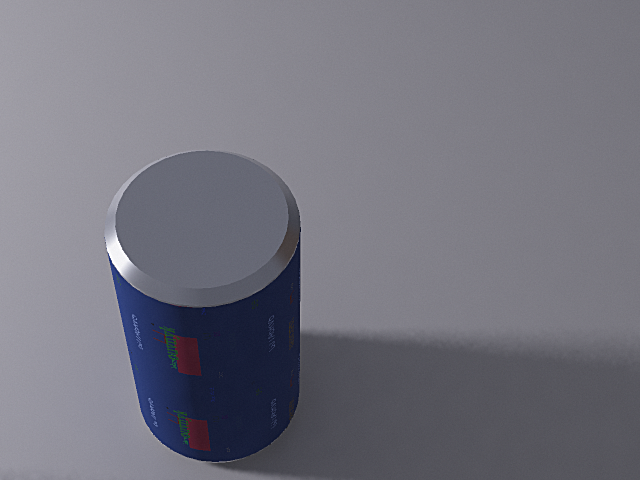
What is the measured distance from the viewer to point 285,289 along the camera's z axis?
0.416 metres

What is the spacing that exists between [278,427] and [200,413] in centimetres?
4.4

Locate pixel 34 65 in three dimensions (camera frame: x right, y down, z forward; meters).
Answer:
(-0.144, -0.088, 0.619)

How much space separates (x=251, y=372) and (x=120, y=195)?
7.9cm

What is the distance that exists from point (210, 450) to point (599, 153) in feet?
0.799

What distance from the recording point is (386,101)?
0.609 m

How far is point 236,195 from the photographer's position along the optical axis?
0.417 m

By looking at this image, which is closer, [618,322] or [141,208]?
[141,208]

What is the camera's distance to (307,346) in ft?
1.722

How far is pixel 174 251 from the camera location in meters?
0.403

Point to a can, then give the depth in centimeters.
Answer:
(209, 300), 39.6 centimeters

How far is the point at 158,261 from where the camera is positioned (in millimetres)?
401

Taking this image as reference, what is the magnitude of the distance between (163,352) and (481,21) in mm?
301

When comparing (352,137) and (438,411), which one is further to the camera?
(352,137)

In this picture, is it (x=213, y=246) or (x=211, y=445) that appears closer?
(x=213, y=246)

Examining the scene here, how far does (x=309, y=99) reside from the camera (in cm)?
60.9

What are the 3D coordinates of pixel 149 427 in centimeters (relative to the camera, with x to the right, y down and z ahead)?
(-6.8, 7.5, 49.3)

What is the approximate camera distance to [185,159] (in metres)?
0.426
